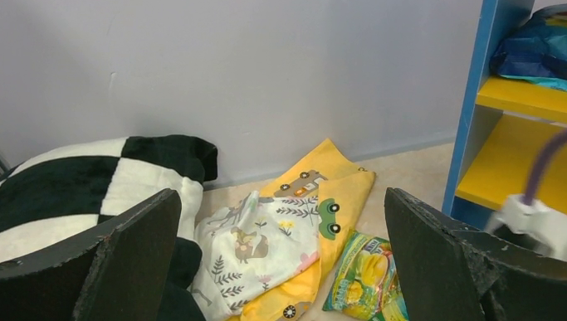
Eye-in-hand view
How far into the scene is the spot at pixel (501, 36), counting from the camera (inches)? 14.0 in
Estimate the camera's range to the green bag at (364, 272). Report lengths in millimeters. 501 mm
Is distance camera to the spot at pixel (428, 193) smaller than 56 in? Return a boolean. true
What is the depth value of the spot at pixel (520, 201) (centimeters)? 25.5 cm
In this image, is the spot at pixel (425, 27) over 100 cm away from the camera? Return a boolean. false
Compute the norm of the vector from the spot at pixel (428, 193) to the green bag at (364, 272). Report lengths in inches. 8.9 in
